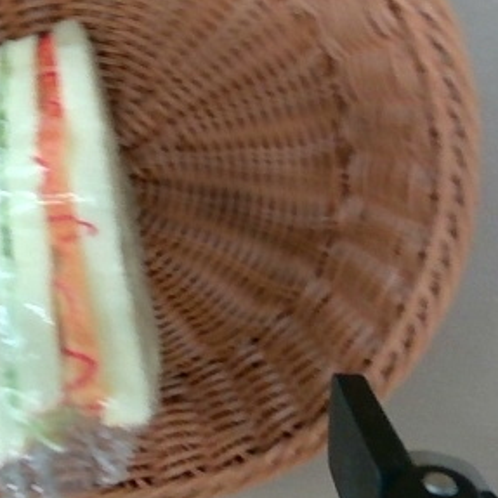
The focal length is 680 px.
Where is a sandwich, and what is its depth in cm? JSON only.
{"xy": [52, 262], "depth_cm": 20.9}
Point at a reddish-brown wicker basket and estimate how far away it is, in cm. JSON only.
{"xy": [391, 21], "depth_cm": 22.5}
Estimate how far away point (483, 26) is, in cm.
26.6
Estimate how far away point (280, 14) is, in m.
0.262
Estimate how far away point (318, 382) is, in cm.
27.8
